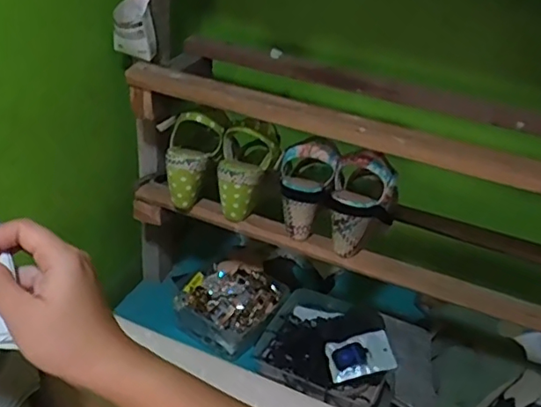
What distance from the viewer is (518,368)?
90.4 centimetres

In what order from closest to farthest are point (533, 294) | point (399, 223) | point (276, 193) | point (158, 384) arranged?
point (158, 384)
point (276, 193)
point (399, 223)
point (533, 294)

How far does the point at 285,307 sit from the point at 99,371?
660mm

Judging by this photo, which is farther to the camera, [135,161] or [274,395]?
[135,161]

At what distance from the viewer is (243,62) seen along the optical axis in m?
0.928

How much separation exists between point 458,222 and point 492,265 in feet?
0.594

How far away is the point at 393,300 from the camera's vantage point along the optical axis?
1.114 meters

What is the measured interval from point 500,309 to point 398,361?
0.198 meters

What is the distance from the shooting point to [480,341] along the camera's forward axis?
0.991 m

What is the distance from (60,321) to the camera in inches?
13.36

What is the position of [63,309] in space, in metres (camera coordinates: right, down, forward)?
(-0.125, 0.064, 0.341)

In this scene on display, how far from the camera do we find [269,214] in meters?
0.878

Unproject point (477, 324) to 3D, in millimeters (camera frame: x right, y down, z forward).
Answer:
(359, 210, 984)

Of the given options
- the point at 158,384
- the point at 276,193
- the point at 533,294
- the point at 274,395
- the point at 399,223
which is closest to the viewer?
the point at 158,384

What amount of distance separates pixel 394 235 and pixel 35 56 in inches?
27.83

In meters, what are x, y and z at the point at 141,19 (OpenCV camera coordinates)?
(-0.182, -0.258, 0.795)

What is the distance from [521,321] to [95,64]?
715 millimetres

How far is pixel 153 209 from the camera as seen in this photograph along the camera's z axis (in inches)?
35.50

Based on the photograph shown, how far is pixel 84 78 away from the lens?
2.872 feet

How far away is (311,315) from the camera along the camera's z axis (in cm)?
98.1

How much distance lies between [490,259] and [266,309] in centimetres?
41.6

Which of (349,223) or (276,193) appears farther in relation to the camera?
(276,193)
